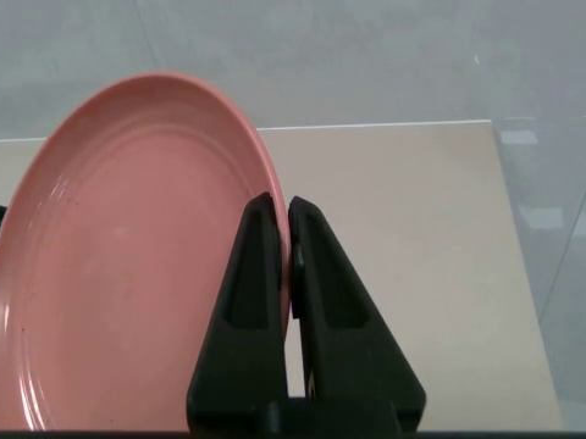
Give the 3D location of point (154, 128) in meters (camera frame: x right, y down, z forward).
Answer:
(-0.063, -0.041, 0.175)

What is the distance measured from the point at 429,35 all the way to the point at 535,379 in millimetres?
506

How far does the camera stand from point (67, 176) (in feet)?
0.627

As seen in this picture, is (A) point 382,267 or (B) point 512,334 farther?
(A) point 382,267

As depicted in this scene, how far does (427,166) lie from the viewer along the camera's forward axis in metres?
0.619

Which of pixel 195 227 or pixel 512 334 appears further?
pixel 512 334

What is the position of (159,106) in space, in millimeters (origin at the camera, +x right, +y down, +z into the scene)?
(-59, -50, 171)

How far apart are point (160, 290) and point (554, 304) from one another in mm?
994

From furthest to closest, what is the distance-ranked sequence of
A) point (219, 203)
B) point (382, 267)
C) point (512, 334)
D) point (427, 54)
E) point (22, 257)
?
1. point (427, 54)
2. point (382, 267)
3. point (512, 334)
4. point (22, 257)
5. point (219, 203)

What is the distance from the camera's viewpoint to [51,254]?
18.7cm

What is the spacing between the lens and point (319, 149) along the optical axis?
2.334 feet

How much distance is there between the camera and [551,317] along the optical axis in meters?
0.950

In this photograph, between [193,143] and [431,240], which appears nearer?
[193,143]

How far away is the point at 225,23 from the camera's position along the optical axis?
697 millimetres

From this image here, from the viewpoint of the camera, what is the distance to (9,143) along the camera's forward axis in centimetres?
102.1

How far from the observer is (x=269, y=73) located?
2.424 feet

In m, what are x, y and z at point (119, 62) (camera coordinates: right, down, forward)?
(-0.366, -0.328, 0.801)

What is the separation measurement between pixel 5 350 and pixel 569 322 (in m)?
1.083

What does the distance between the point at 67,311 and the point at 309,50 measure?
62.8 cm

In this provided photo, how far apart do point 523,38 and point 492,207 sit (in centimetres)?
27.6

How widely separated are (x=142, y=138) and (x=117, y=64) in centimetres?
75.2

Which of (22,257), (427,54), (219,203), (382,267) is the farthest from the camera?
(427,54)

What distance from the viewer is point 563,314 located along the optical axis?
36.70 inches
